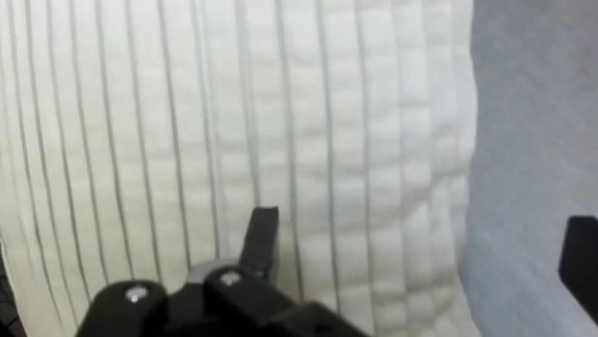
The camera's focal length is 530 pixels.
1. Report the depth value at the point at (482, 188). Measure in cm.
I'd say 28.5 centimetres.
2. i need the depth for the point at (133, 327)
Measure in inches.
Roughly 3.8 inches from the viewpoint.
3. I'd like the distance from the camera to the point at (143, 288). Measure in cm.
The point at (143, 288) sits about 10.9 centimetres away.
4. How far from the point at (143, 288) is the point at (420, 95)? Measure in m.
Close to 0.118 metres.
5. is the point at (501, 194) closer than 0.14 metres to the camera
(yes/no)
No.
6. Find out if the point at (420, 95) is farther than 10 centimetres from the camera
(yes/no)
Yes.
